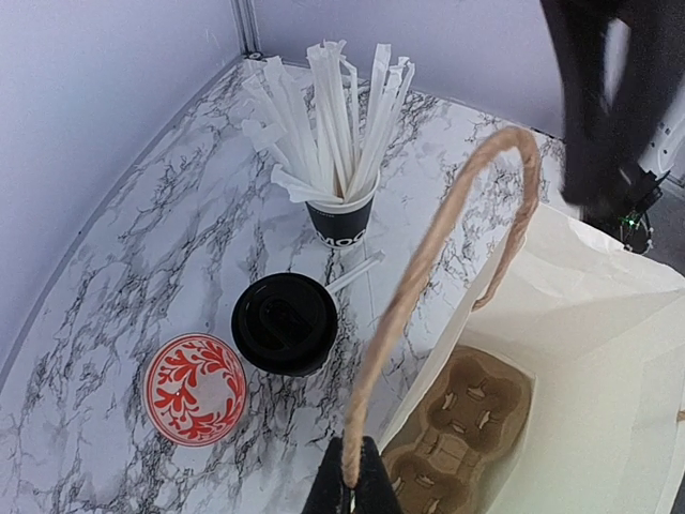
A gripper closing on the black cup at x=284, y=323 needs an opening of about 3 inches.
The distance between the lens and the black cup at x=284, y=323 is 11 inches.
